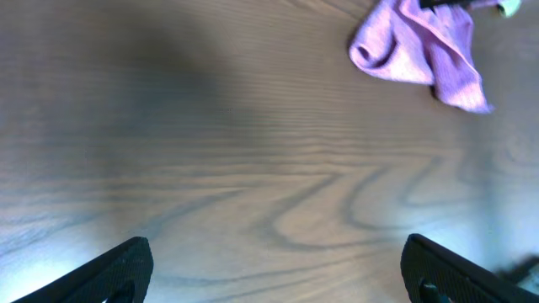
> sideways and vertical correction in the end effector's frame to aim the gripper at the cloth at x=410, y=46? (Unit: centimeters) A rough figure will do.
It's 19 cm to the right and 4 cm up in the gripper's frame.
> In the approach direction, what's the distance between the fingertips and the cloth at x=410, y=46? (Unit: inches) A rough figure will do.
Around 13 in forward.
